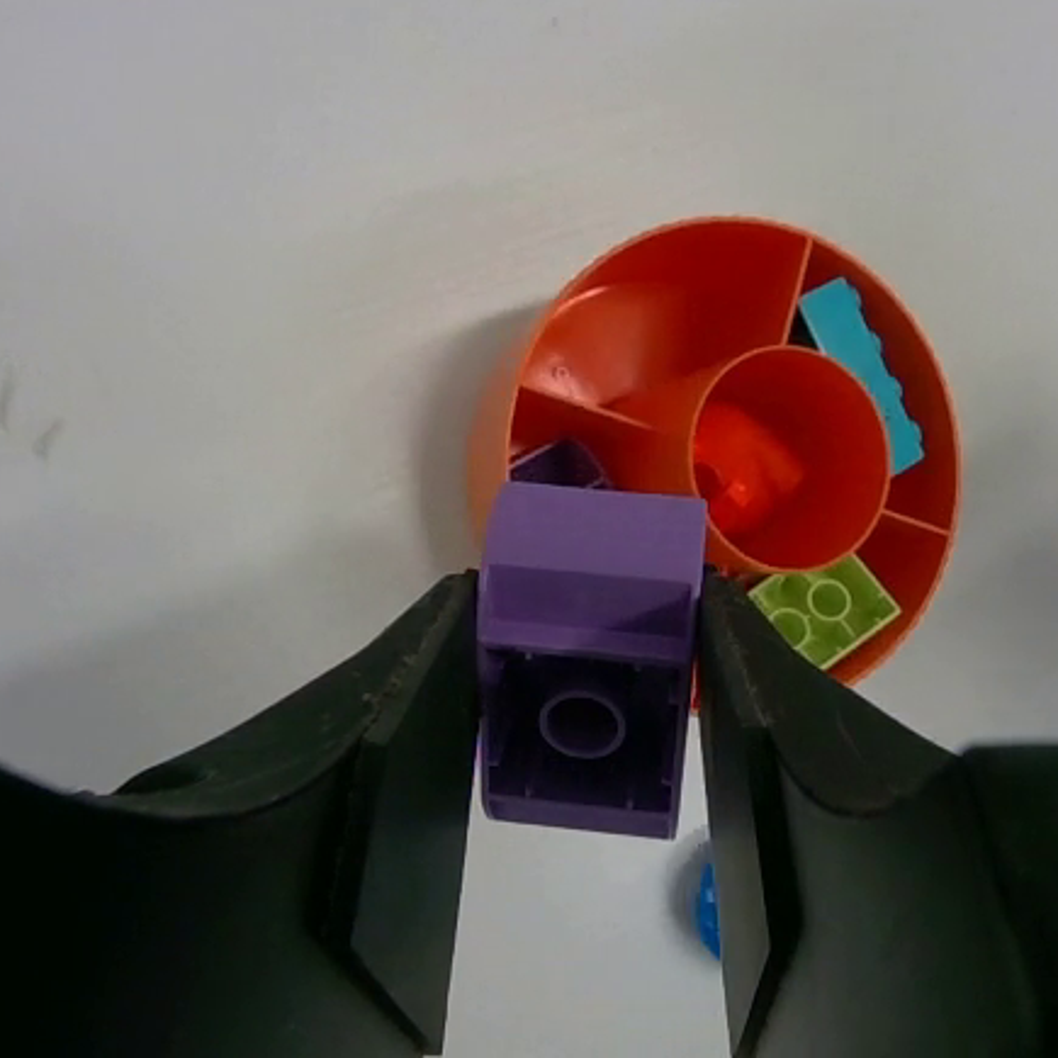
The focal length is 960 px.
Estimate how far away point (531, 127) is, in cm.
36.1
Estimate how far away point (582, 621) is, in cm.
13.5
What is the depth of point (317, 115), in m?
0.34
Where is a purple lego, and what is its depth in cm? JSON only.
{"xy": [592, 572], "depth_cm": 13.3}
